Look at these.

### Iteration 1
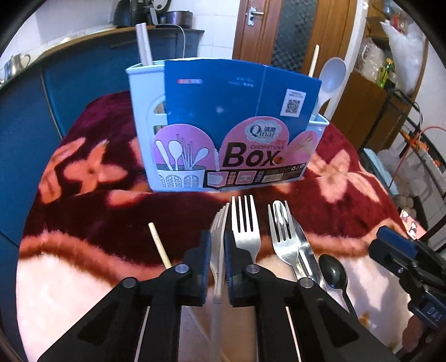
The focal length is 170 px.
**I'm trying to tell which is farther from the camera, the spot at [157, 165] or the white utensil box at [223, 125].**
The spot at [157, 165] is further away.

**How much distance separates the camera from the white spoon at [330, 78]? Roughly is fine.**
About 13 centimetres.

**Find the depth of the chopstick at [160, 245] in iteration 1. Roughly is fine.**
About 12 centimetres.

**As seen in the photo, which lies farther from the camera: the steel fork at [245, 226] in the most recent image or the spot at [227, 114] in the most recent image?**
I think the steel fork at [245, 226] in the most recent image.


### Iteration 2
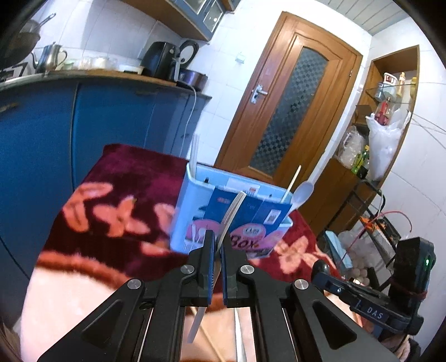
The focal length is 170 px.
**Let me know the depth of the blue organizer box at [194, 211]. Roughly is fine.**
Roughly 21 centimetres from the viewpoint.

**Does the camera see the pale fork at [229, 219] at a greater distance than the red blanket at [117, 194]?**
Nope.

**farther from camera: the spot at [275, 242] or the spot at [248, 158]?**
The spot at [248, 158] is further away.


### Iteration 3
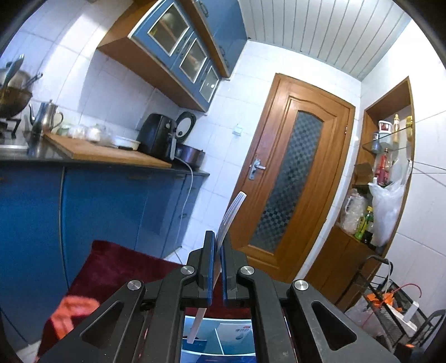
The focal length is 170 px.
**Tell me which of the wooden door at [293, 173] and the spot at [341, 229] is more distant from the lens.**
Farther: the wooden door at [293, 173]

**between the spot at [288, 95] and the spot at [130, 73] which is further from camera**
The farther one is the spot at [288, 95].

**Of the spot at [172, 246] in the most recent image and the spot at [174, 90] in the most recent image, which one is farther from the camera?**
It would be the spot at [172, 246] in the most recent image.


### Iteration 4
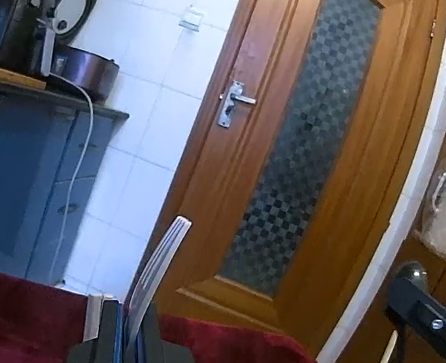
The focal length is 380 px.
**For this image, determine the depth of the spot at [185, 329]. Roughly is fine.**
Looks like 43 centimetres.


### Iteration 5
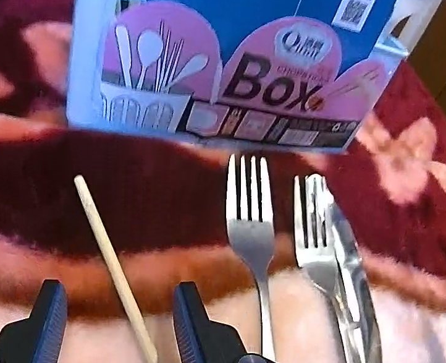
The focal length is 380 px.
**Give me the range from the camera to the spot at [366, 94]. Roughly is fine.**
21 centimetres from the camera.


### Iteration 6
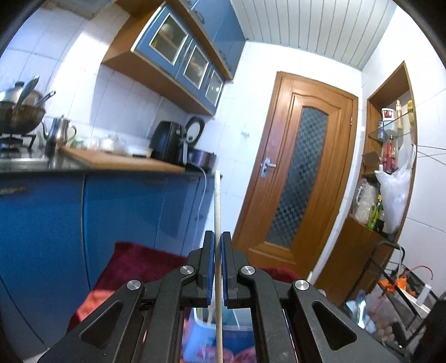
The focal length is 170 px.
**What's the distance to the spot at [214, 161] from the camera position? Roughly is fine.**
The spot at [214, 161] sits about 148 centimetres away.

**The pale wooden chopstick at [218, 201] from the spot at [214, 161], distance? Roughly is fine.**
That's roughly 137 centimetres.

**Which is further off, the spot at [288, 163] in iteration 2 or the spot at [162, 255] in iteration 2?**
The farther one is the spot at [288, 163] in iteration 2.

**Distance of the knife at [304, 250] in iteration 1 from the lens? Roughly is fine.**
Looks like 13 centimetres.

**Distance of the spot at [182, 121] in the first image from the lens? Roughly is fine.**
Its depth is about 11 centimetres.

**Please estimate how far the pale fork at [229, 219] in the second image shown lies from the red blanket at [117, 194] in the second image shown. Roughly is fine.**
26 centimetres or so.

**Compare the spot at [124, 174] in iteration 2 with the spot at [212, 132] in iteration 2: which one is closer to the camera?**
Looks like the spot at [124, 174] in iteration 2.

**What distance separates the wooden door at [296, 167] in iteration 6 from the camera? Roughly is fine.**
136 centimetres or so.

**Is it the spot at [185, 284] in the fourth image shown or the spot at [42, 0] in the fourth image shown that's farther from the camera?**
The spot at [185, 284] in the fourth image shown is the more distant one.

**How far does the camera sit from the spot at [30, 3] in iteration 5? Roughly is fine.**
24 centimetres, roughly.

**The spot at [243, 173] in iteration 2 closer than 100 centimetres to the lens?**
Nope.

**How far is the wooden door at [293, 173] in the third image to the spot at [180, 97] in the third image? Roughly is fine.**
Around 112 centimetres, point to point.

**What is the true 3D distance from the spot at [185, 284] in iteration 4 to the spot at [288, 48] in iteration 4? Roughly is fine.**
I get 101 centimetres.

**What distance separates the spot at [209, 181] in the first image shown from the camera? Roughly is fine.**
Close to 16 centimetres.

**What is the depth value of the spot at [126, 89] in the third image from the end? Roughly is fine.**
Close to 144 centimetres.

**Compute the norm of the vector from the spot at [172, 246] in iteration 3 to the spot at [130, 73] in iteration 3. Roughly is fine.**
Best guess: 140 centimetres.

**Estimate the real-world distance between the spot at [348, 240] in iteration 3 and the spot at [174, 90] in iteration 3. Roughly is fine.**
I get 162 centimetres.

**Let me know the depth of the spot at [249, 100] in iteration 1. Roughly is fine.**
I'd estimate 11 centimetres.

